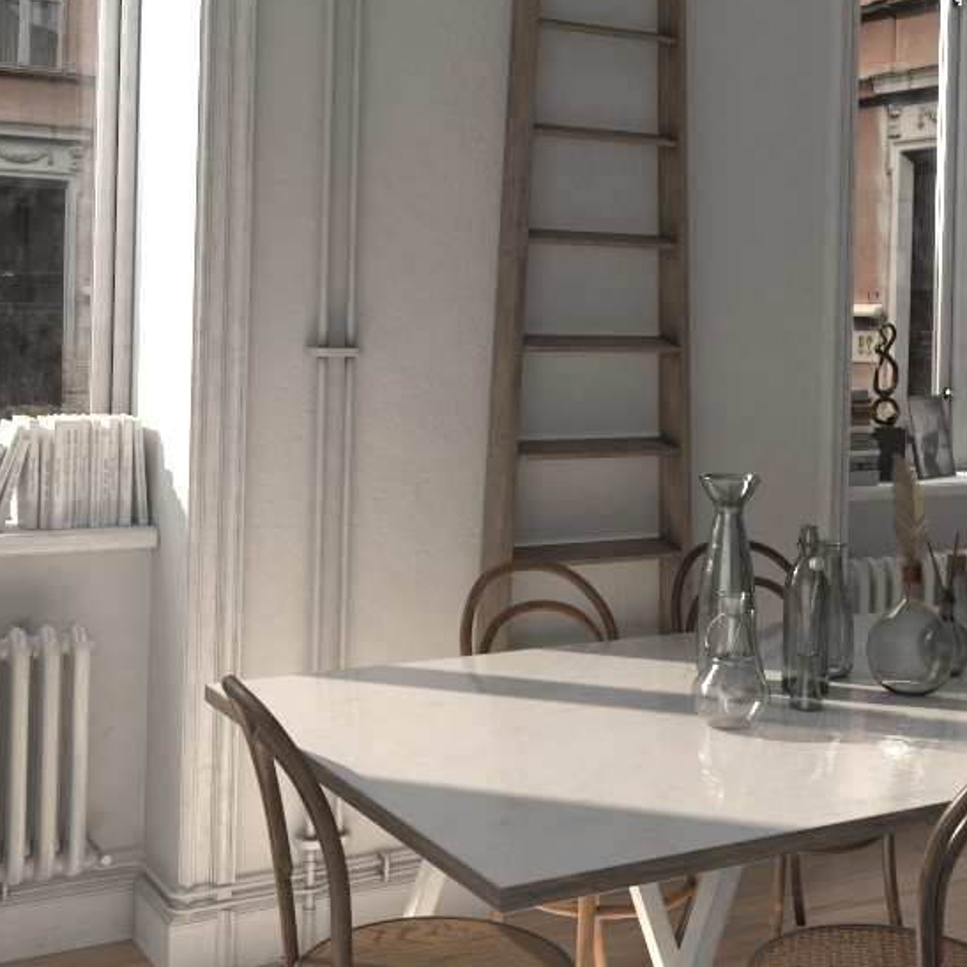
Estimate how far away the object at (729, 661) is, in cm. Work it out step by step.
Edge pixels: (721, 594), (745, 729)
Real size ~ 22.9 cm
Apparent size = sqrt((745 - 721)**2 + (729 - 594)**2) = 137 px
Focal length ~ 1570 px
Distance = focal length * real size / apparent size = 1570 * 22.9 / 137 = 262.4 cm
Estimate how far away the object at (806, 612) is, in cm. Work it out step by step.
Edge pixels: (817, 533), (814, 694)
Real size ~ 29.4 cm
Apparent size = sqrt((817 - 814)**2 + (694 - 533)**2) = 161 px
Distance = focal length * real size / apparent size = 1570 * 29.4 / 161 = 286.7 cm
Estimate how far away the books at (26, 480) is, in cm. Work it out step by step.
Edge pixels: (30, 418), (25, 528)
Real size ~ 25.2 cm
Apparent size = sqrt((30 - 25)**2 + (528 - 418)**2) = 110 px
Distance = focal length * real size / apparent size = 1570 * 25.2 / 110 = 359.7 cm
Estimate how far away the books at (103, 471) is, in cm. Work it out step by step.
Edge pixels: (105, 416), (105, 526)
Real size ~ 25.8 cm
Apparent size = 526 - 416 = 110 px
Distance = focal length * real size / apparent size = 1570 * 25.8 / 110 = 368.2 cm
